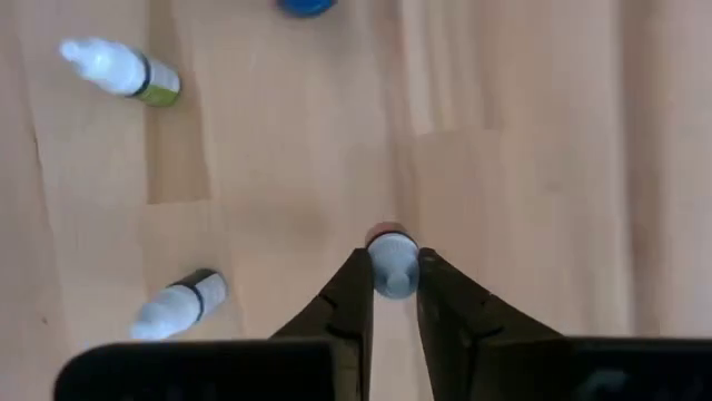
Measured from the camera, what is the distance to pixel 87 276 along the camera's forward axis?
17.3 centimetres

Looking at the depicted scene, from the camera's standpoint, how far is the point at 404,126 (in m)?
0.159

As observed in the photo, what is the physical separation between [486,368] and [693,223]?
0.157 metres

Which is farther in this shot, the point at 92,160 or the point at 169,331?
the point at 92,160

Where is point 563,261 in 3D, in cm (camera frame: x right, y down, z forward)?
(8.8, 2.6, 15.7)

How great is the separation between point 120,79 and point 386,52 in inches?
4.12

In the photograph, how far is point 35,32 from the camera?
0.168m

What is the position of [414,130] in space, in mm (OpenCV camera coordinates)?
(23, -31, 158)

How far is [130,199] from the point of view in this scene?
6.68 inches

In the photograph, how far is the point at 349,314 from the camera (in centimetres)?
6.6

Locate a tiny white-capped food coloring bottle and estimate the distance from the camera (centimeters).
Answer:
(391, 256), 10.4 centimeters

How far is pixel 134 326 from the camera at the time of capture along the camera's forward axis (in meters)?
0.125

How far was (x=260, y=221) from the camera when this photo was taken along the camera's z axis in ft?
0.544

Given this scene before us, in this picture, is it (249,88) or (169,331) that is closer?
(169,331)

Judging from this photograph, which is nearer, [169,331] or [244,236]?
[169,331]

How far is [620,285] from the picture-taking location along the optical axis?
0.156 meters

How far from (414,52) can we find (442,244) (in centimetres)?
8.5
